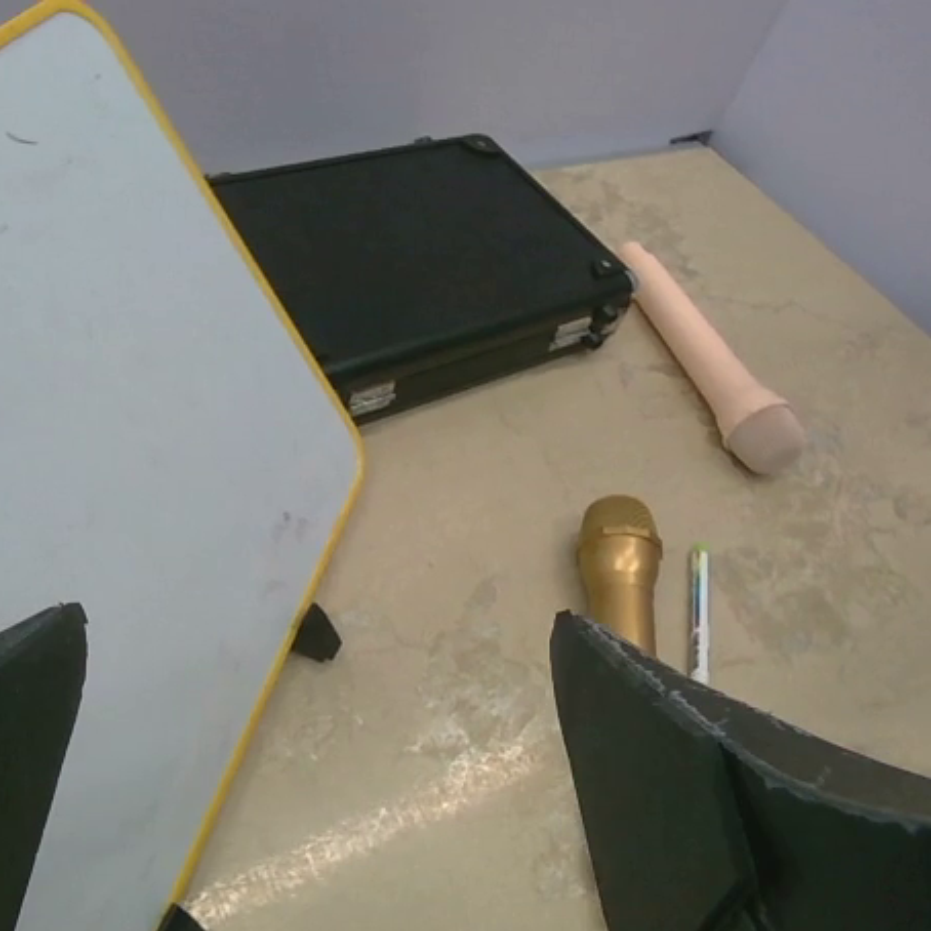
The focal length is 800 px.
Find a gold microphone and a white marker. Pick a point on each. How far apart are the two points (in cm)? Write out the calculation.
Gold microphone: at (620, 548), depth: about 44.9 cm
White marker: at (702, 552), depth: about 50.9 cm
Gap across the image: about 7.3 cm
Depth gap = 50.9 - 44.9 = 6.0 cm
Distance = sqrt(gap across the image^2 + depth gap^2) = sqrt(7.3^2 + 6.0^2) = 9.4 cm
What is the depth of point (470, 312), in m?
0.520
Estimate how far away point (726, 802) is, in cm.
8.6
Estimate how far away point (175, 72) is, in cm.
54.9
